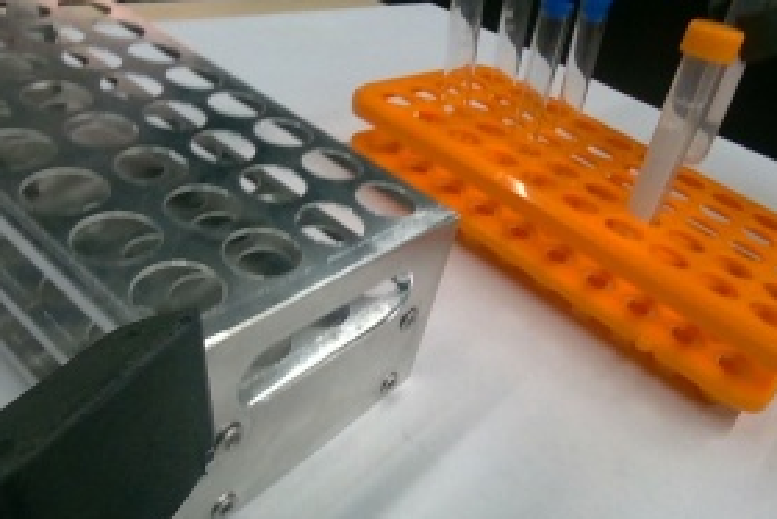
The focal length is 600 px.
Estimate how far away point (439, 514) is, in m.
0.188
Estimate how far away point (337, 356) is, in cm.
17.2
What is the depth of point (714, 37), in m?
0.222
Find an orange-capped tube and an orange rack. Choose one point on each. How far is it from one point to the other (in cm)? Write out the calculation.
Orange-capped tube: pixel (709, 45), depth ~ 22.5 cm
Orange rack: pixel (703, 284), depth ~ 24.0 cm
Offset across the image ~ 8.9 cm
Depth offset = 24.0 - 22.5 = 1.5 cm
Distance = sqrt(offset across the image**2 + depth offset**2) = sqrt(8.9**2 + 1.5**2) = 9.0 cm
